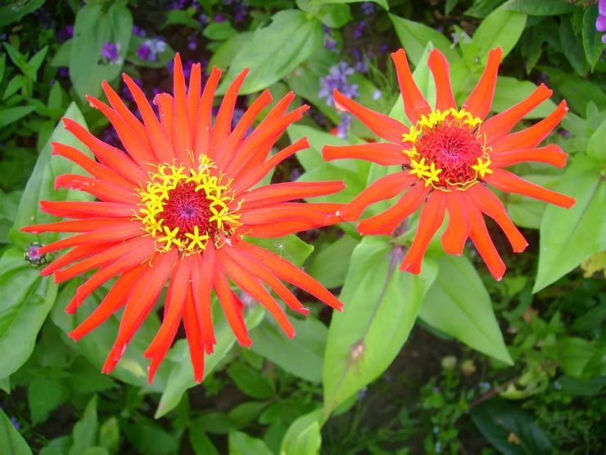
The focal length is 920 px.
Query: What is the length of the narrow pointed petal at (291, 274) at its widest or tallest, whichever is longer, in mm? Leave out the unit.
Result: 33
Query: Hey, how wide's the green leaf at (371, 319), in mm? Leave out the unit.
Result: 25
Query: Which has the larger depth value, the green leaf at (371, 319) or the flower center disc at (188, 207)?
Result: green leaf
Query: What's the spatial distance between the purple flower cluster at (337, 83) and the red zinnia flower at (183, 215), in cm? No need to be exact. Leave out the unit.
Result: 14
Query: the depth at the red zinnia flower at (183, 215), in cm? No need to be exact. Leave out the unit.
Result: 26
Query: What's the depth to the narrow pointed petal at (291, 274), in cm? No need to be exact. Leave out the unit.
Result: 25
